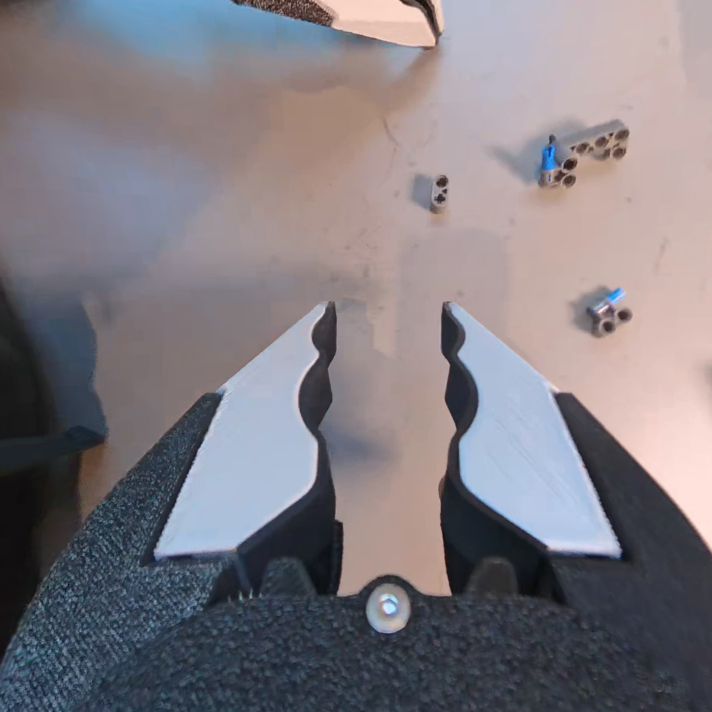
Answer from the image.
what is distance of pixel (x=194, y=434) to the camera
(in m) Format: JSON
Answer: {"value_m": 0.086}
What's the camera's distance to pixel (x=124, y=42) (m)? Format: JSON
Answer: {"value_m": 0.207}
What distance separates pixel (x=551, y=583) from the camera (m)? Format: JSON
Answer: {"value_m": 0.059}
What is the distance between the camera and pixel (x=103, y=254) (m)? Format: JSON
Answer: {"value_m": 0.199}
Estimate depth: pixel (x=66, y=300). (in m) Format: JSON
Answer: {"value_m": 0.199}
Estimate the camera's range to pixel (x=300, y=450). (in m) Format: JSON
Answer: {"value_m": 0.081}
